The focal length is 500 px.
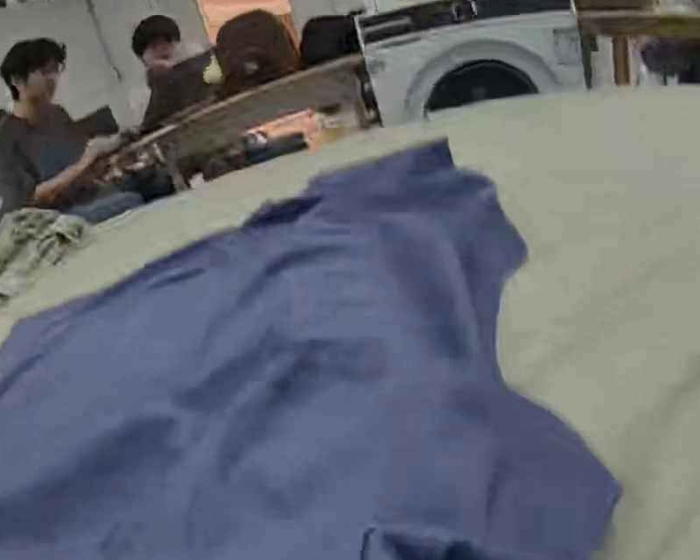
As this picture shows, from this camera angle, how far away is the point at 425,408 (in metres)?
0.194

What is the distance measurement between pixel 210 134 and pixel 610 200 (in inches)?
61.42

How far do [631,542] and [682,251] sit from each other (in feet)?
0.727

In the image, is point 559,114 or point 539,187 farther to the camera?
point 559,114

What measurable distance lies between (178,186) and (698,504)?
209.0cm

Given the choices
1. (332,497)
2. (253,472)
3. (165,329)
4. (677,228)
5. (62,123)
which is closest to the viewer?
(332,497)

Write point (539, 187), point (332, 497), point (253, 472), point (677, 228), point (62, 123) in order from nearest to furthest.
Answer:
point (332, 497) → point (253, 472) → point (677, 228) → point (539, 187) → point (62, 123)

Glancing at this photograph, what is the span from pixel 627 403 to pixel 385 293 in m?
0.150

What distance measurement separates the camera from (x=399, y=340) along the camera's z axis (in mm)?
247

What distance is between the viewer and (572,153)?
519mm

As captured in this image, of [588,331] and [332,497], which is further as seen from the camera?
[588,331]

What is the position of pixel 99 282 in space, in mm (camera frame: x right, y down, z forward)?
(-356, -17, 674)

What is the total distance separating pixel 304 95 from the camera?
1564 millimetres

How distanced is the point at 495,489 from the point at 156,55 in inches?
93.32

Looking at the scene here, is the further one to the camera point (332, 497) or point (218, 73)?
point (218, 73)

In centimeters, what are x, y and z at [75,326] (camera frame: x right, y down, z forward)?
(-29.1, 3.0, 49.0)

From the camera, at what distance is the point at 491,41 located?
1293 millimetres

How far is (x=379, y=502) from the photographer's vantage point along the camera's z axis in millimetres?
159

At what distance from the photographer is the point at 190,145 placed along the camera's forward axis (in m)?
1.769

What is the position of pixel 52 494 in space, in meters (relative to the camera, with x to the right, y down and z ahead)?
(-0.177, 0.107, 0.241)

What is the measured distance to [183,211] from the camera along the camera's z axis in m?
0.915

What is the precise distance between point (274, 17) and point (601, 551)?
167.6 cm

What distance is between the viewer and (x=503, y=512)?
0.136m
